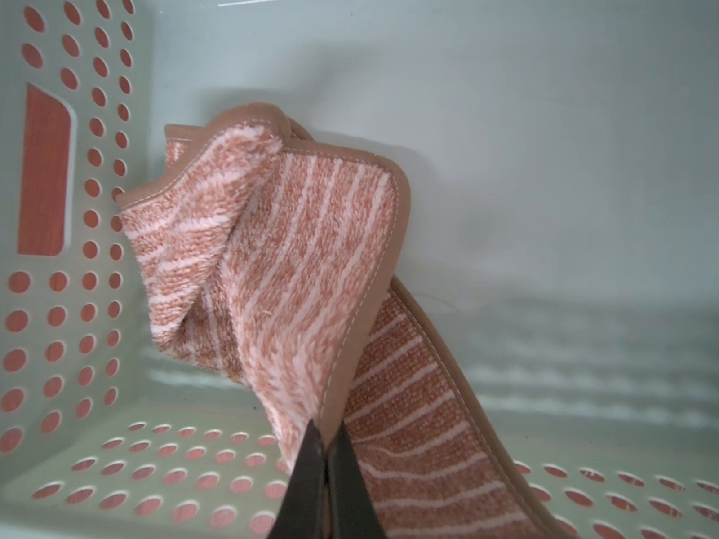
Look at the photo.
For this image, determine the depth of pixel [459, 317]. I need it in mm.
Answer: 162 millimeters, roughly.
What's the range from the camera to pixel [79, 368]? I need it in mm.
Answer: Pixel [79, 368] sits about 139 millimeters away.
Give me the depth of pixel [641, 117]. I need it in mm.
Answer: The depth is 159 millimeters.
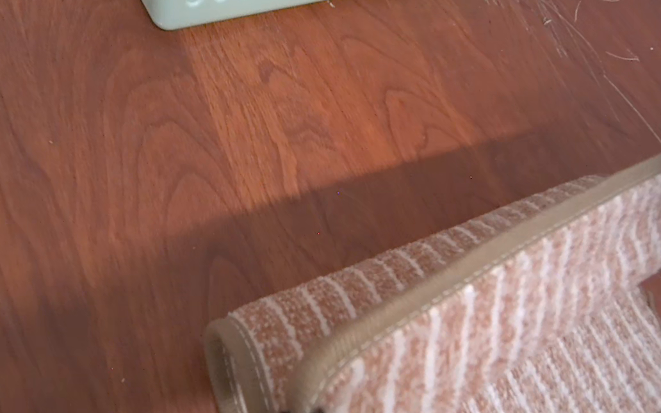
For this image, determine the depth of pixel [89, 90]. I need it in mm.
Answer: 177 millimeters, roughly.
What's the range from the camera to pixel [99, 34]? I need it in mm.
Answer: Pixel [99, 34] sits about 189 millimeters away.
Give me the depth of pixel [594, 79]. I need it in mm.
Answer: The depth is 336 millimeters.
